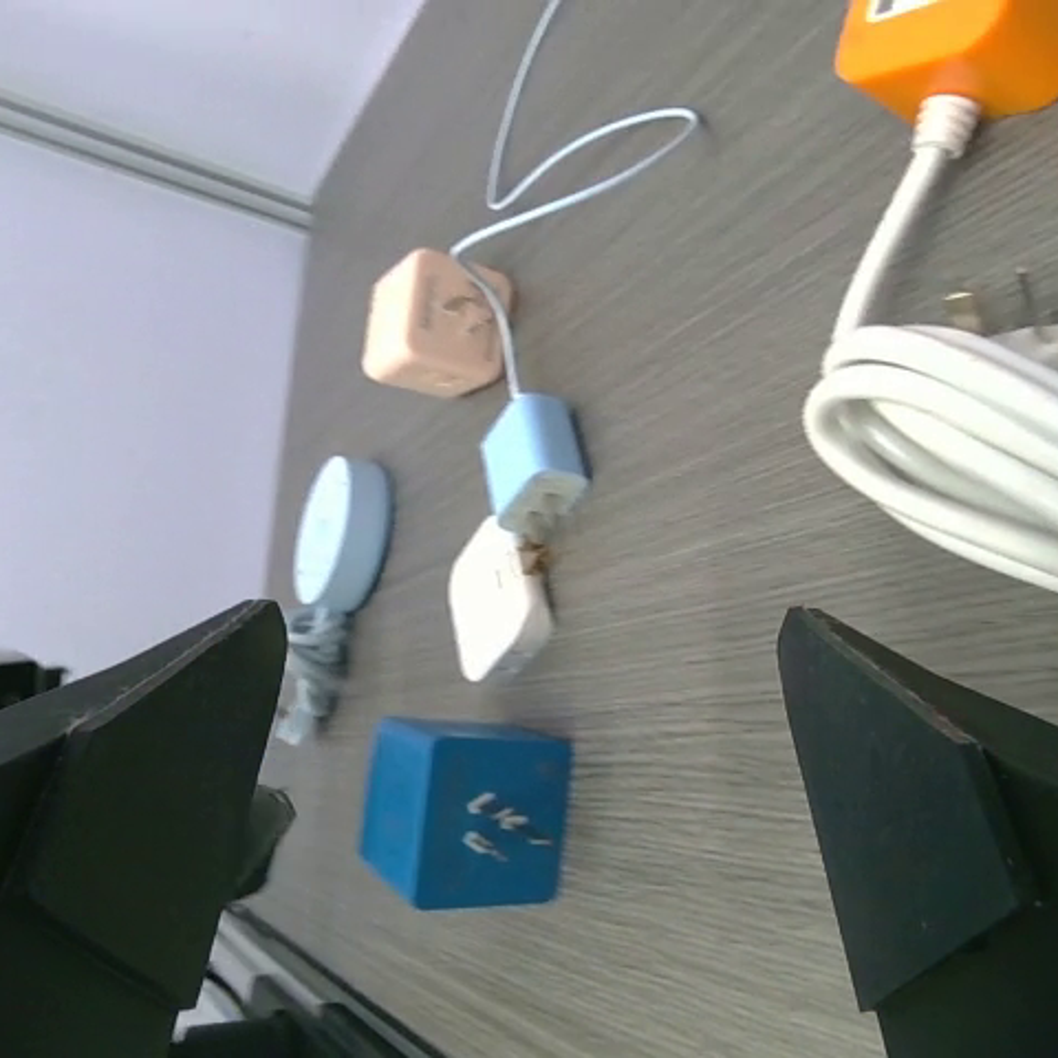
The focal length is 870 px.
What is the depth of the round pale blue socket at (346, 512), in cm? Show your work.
True size ≈ 9.6 cm
Edge pixels: (331, 608), (356, 458)
Size in the image = √((356 - 331)² + (608 - 458)²) = 152 px
Distance from the camera = focal length · true size / size in the image = 870 · 9.6 / 152 = 54.9 cm
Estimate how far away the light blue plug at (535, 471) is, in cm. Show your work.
True size ≈ 5.7 cm
Edge pixels: (516, 394), (549, 527)
Size in the image = √((549 - 516)² + (527 - 394)²) = 137 px
Distance from the camera = focal length · true size / size in the image = 870 · 5.7 / 137 = 36.2 cm
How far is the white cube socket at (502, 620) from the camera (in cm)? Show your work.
True size ≈ 6.9 cm
Edge pixels: (483, 525), (513, 676)
Size in the image = √((513 - 483)² + (676 - 525)²) = 154 px
Distance from the camera = focal length · true size / size in the image = 870 · 6.9 / 154 = 39.0 cm
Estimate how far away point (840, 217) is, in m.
0.252
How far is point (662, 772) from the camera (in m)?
0.282
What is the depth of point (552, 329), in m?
0.397
